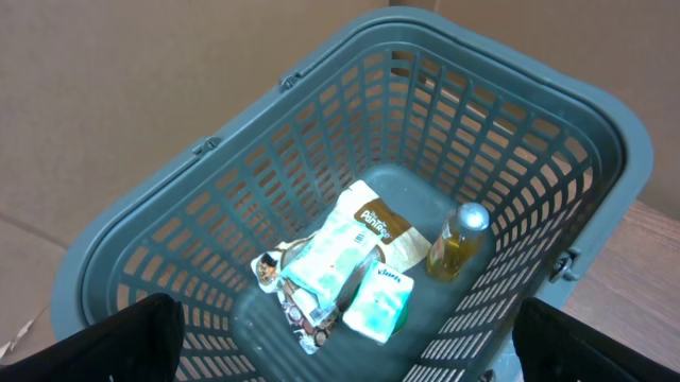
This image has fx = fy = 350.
the basket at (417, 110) ahead of fingertips along the approach axis:
15 in.
the basket side relative to gripper (left/right):
Right.
